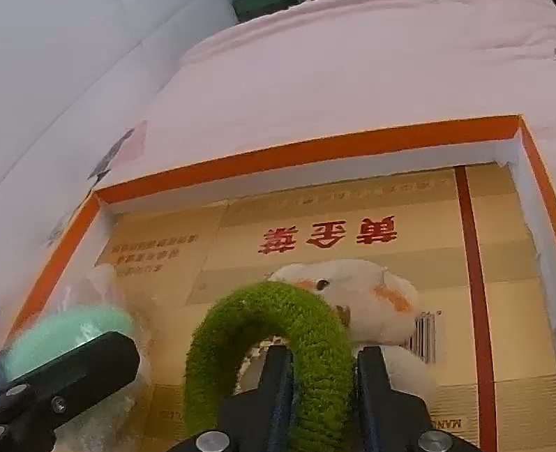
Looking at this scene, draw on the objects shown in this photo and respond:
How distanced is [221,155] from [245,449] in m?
0.292

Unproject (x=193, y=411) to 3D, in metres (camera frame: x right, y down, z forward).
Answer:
(-0.030, 0.063, 0.137)

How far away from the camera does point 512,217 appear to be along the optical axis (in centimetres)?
19.1

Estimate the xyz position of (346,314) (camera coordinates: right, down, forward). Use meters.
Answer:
(0.023, 0.029, 0.140)

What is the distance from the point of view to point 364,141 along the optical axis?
0.773ft

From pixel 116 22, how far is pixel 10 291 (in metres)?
0.418

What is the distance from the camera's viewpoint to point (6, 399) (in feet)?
0.307

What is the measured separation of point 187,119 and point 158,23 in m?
0.348

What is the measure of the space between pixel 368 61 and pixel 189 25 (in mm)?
519

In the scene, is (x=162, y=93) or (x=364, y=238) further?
(x=162, y=93)

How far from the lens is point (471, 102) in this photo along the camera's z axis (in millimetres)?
286

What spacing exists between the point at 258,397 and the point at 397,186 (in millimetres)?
172

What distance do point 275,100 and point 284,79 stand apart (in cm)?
4.6

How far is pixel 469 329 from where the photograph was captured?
0.513 feet

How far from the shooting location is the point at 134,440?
0.175 m

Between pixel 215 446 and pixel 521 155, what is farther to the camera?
pixel 521 155

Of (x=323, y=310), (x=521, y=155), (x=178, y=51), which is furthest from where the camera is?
(x=178, y=51)

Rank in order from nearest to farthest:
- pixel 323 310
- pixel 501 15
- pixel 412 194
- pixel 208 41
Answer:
pixel 323 310 < pixel 412 194 < pixel 501 15 < pixel 208 41

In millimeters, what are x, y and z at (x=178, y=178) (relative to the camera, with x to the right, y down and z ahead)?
(-67, -32, 285)

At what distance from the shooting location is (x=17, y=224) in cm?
36.6

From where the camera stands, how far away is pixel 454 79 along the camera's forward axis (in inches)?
12.56

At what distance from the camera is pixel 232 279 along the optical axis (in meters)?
0.230

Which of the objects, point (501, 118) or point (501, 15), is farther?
point (501, 15)
